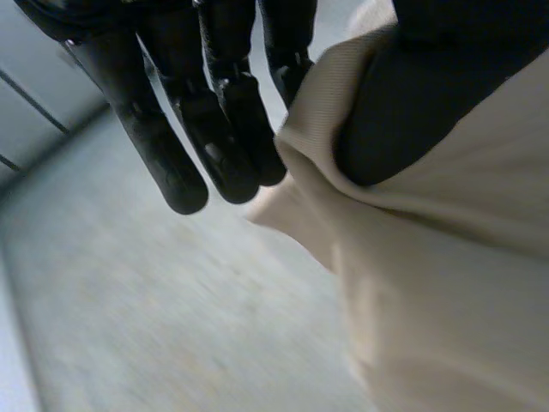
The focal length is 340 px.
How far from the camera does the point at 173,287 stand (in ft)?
2.52

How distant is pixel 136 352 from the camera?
2.385 ft

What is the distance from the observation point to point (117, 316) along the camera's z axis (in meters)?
0.80

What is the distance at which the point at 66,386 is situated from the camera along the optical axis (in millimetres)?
766

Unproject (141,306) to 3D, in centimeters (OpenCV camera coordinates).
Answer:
(-31.2, 22.9, 78.4)

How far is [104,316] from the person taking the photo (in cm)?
82.0

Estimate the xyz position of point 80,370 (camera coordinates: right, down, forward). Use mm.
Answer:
(-451, 374, 771)

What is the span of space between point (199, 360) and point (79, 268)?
52.7 cm

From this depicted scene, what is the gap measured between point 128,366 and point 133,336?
6.2 cm

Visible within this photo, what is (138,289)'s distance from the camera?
0.81 m

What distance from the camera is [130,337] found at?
0.75 metres

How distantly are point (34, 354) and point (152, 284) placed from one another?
38.4cm

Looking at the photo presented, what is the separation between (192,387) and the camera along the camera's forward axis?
625 mm

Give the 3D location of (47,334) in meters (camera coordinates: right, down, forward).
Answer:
(-0.600, 0.330, 0.878)

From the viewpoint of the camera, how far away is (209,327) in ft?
2.22
